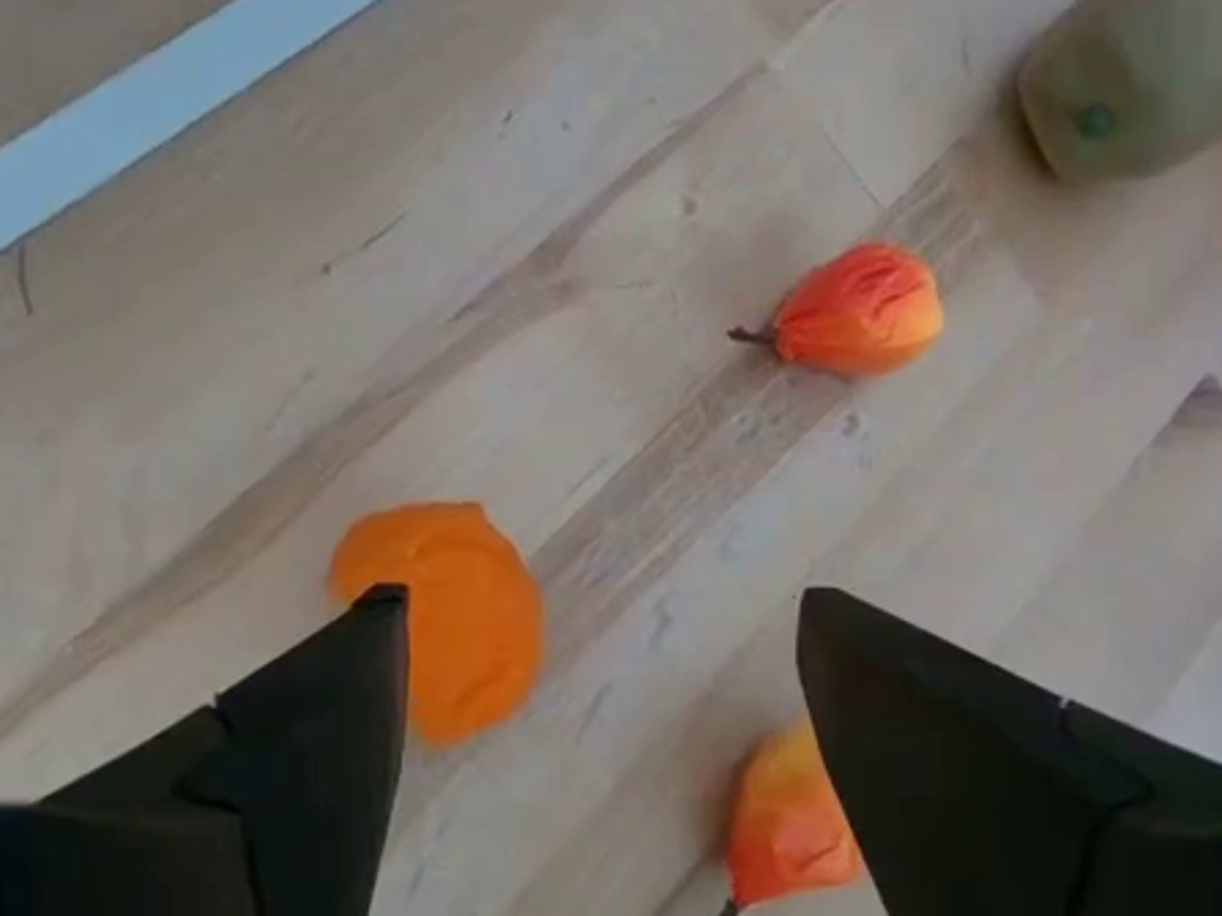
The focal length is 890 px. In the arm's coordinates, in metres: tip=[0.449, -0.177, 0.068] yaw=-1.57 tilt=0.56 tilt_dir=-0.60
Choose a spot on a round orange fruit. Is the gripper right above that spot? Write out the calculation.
Round orange fruit: pixel (438, 622)
Spot straight below the gripper: (510, 606)
Error right in the picture ≈ -0.012 m
Error up in the picture ≈ -0.002 m
Picture right, in the arm's axes = (cos(yaw), sin(yaw)) = (cos(-1.57), sin(-1.57)) = (0.001, -1.000)
Picture up, in the arm's axes = (-sin(yaw), cos(yaw)) = (1.000, 0.001)
Move = error right · picture right + error up · picture up = -0.012 · (0.001, -1.000) + (-0.002) · (1.000, 0.001) = (-0.002, 0.012) m
Target = tip + move = (0.449, -0.177) + (-0.002, 0.012) = (0.447, -0.165) m
Length of the move = √((-0.002)² + 0.012²) = 0.012 m
Lined up (within 0.02 m)? 0.012 < 0.02, so yes
